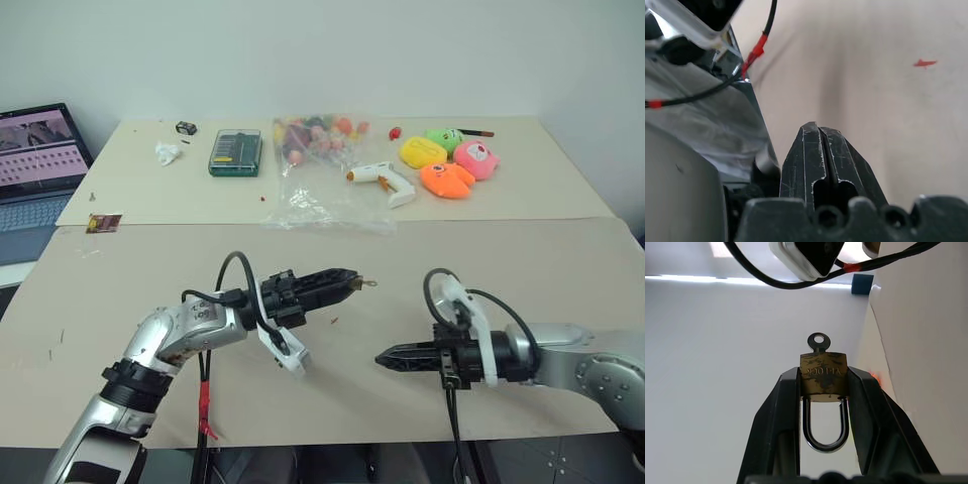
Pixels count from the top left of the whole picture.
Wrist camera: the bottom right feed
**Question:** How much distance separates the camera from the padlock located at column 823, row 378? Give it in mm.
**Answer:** 92

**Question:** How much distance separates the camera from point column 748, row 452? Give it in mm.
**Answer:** 59

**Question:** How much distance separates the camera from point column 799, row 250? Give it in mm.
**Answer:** 126

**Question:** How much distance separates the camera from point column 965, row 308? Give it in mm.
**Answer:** 200

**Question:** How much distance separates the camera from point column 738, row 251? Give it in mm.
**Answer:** 118

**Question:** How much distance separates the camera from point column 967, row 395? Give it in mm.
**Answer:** 188

